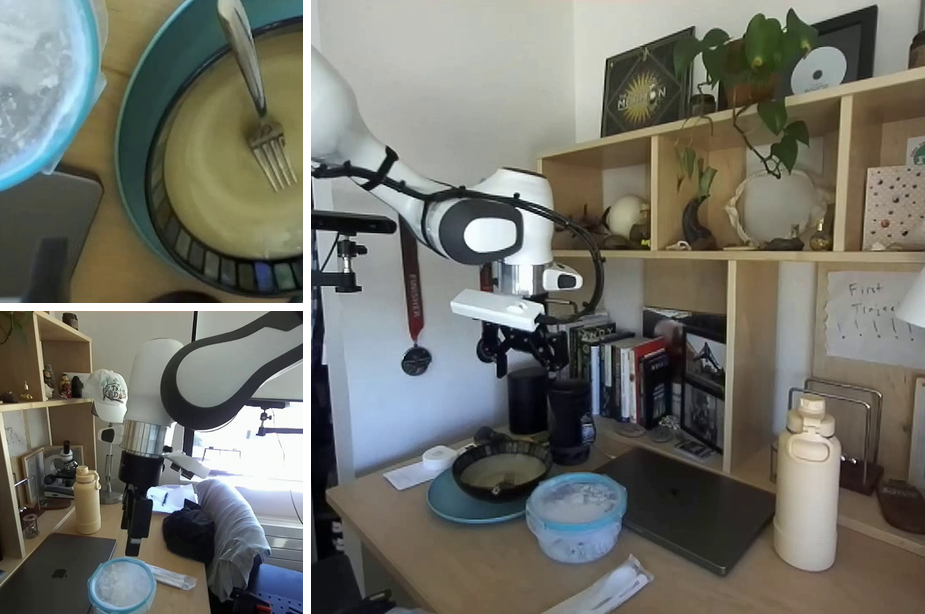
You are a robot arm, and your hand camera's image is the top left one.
Q: Give the depth of the silver fork @ (248, 62) relative to the camera. Give it in centimetres.
A: 36.6 cm
Q: distance from camera to pixel (96, 150) (centimetres)?
A: 43.9 cm
Q: Which is nearer to us in this shot, pixel (165, 173) or pixel (43, 15)?
A: Pixel (43, 15)
Q: I'd like to know the distance between pixel (227, 137) and the silver fork @ (248, 62). Give it in centimetres.
A: 8.6 cm
Q: For my depth test, please say which of pixel (44, 46) and pixel (218, 85) is the farther object.
A: Pixel (218, 85)
Q: In this picture, how far from the camera is pixel (211, 283) (centimetres)?
A: 43.8 cm
Q: Not the pixel distance, the real one: how far is pixel (165, 173) from pixel (218, 85) (centimetres)?
A: 6.7 cm
Q: Looking at this photo, what's the depth of pixel (227, 137) (centimetres)?
A: 44.2 cm
